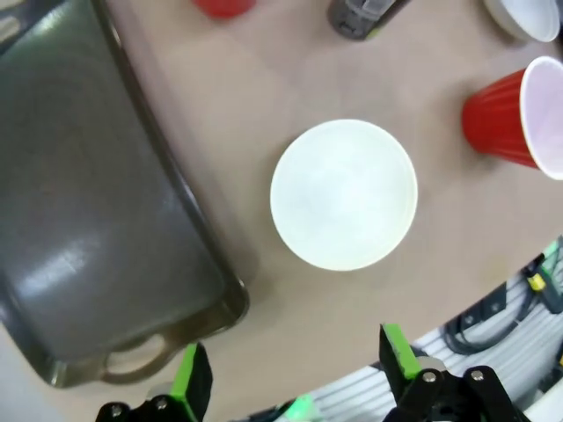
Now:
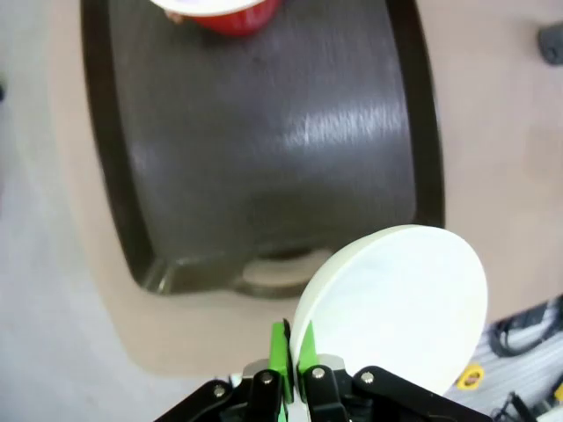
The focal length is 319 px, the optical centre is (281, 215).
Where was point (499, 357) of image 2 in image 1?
[466, 356]
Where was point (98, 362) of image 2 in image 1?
out of view
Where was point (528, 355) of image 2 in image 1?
[505, 342]
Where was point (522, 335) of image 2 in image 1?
[485, 327]
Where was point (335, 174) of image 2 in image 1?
[135, 270]
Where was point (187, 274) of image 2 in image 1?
[73, 370]
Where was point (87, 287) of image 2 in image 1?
hidden
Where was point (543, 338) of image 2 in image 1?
[517, 320]
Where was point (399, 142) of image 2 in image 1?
[179, 223]
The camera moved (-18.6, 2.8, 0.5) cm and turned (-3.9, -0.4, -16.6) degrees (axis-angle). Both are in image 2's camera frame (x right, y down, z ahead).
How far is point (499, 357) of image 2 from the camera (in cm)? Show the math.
In image 1: (466, 356)
Lens distortion: too large to triangulate
Depth: about 51.5 cm
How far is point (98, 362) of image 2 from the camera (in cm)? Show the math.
In image 1: out of view, so can't triangulate
Depth: about 111.3 cm
